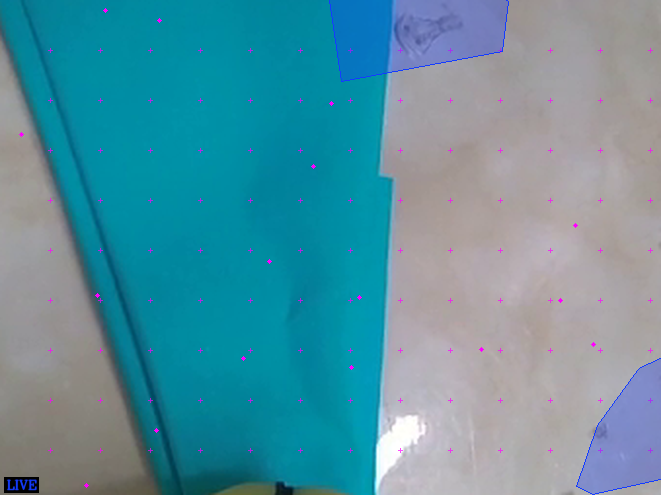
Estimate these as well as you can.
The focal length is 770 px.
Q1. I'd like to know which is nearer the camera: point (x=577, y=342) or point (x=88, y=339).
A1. point (x=88, y=339)

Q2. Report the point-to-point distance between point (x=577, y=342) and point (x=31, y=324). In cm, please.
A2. 8.2 cm

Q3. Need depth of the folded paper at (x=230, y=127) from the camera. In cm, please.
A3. 9.4 cm

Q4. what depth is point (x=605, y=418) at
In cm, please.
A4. 12.3 cm

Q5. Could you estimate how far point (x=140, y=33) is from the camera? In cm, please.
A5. 9.0 cm

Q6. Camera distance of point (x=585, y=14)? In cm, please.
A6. 13.7 cm

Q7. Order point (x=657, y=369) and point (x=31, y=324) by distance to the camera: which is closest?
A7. point (x=31, y=324)

